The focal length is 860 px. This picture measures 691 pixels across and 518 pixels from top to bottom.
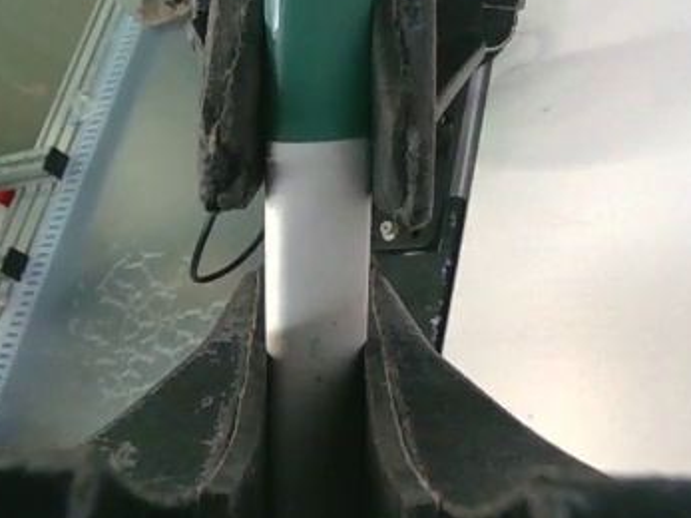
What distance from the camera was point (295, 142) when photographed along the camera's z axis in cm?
10.0

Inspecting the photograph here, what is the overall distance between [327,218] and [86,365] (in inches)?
27.79

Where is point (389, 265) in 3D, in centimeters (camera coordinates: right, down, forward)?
(3.1, 0.4, 62.3)

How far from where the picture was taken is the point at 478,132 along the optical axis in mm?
630

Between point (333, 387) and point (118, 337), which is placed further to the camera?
point (118, 337)

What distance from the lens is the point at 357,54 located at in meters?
0.10

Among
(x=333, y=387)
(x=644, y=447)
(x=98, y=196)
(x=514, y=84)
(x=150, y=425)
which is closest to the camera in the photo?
(x=150, y=425)

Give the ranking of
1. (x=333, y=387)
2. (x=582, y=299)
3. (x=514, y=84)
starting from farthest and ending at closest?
(x=514, y=84) > (x=582, y=299) > (x=333, y=387)

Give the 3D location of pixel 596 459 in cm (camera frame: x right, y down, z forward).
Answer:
(13.7, 10.9, 48.4)

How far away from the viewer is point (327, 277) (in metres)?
0.10

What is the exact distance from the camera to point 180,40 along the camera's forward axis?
92.2cm

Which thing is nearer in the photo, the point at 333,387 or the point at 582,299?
the point at 333,387

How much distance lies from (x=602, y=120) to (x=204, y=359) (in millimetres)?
517

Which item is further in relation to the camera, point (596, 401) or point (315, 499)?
point (596, 401)

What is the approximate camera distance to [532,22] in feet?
2.12

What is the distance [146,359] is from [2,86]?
1.40 metres

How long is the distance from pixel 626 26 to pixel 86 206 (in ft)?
1.82

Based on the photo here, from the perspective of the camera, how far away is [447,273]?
0.59 meters

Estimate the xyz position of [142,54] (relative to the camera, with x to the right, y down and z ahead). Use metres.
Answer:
(-0.230, -0.231, 0.952)

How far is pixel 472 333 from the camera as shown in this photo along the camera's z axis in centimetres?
56.1

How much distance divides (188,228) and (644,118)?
402 mm

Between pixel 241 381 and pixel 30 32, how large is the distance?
186.6cm

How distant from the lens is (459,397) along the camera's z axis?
9.4cm
